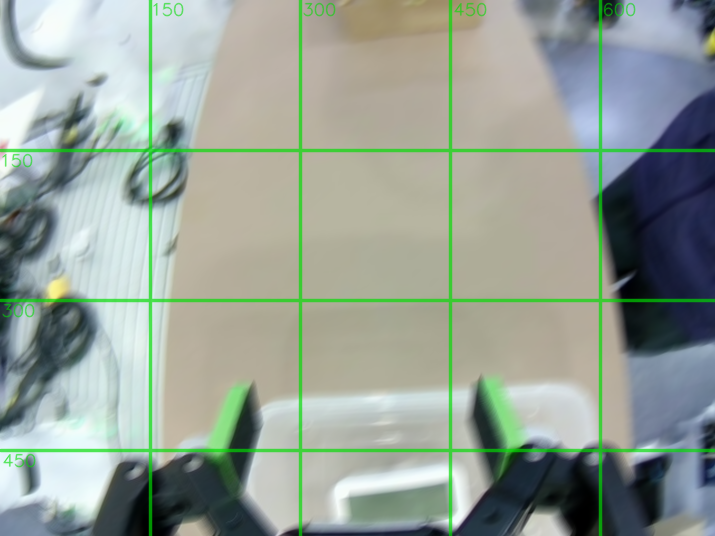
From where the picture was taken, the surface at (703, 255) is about 43 centimeters away.
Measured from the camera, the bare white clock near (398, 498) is 37 centimeters away.
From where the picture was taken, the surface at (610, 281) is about 45 centimeters away.
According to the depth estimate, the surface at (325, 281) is 50 centimeters from the camera.
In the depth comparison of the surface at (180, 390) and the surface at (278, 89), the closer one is the surface at (180, 390).
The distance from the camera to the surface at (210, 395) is 48 centimeters.
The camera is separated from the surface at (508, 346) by 45 centimeters.
